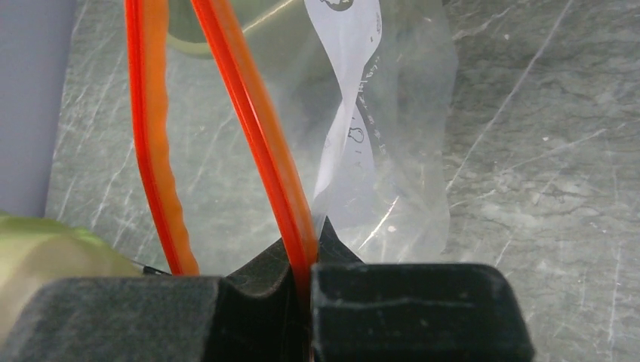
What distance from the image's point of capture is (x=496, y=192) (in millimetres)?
322

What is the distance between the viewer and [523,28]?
0.319 metres

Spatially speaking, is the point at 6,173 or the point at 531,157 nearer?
the point at 531,157

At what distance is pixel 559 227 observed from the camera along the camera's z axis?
0.302 metres

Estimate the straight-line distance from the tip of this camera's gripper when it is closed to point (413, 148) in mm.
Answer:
234

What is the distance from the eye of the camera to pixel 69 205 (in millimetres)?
543

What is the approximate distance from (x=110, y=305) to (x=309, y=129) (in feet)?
1.272

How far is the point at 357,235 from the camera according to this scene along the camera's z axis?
0.371 m

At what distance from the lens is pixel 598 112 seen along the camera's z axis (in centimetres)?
29.5

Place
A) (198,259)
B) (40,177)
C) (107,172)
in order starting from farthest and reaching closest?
(40,177) → (107,172) → (198,259)

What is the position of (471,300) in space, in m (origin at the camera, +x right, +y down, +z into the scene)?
(0.014, 0.012, 0.032)

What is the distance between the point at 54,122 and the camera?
0.565 meters

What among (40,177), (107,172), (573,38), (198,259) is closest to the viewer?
(573,38)

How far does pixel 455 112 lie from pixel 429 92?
0.035 metres

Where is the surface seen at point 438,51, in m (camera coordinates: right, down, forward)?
(0.120, -0.136, 0.346)

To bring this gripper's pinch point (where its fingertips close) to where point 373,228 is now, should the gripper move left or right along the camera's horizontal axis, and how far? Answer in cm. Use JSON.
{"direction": "right", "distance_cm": 5.9}

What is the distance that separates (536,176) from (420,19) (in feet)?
0.659

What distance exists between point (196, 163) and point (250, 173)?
8.8 centimetres

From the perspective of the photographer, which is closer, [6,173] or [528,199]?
[528,199]

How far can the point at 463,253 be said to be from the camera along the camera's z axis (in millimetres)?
330

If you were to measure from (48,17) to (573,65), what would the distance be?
74.6 cm

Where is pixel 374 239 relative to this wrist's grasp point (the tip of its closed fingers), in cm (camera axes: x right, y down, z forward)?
(6.0, 4.8, 21.5)

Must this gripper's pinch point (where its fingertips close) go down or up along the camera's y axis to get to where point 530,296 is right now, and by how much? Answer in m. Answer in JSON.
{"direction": "down", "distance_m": 0.092}

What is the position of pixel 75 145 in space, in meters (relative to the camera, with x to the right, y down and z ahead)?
(-0.418, -0.057, 0.541)

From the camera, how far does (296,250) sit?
0.092m

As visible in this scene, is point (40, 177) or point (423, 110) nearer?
point (423, 110)

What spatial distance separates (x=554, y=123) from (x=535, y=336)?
0.664ft
